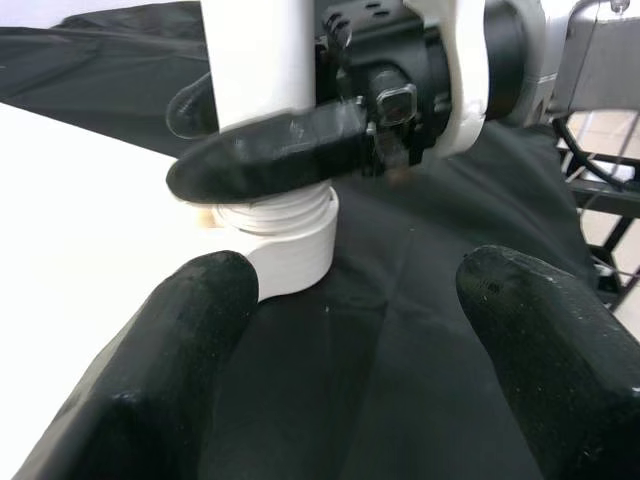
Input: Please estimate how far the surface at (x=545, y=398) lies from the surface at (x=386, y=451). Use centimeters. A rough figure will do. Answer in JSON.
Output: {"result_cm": 9}
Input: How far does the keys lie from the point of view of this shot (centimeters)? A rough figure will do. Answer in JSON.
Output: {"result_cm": null}
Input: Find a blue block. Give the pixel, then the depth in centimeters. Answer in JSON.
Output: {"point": null, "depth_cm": null}
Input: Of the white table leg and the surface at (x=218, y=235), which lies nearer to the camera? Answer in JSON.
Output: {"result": "white table leg"}
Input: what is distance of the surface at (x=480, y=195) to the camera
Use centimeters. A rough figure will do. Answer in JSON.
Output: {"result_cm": 25}
